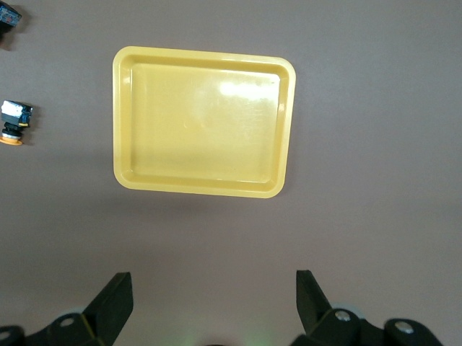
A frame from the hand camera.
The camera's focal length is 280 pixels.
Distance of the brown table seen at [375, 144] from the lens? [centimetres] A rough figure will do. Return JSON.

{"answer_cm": 55}

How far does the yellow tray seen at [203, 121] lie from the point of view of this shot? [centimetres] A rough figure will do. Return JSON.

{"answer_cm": 54}

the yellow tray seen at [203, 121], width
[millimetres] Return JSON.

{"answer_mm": 331}

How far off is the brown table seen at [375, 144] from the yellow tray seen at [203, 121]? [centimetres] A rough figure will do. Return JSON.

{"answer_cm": 34}

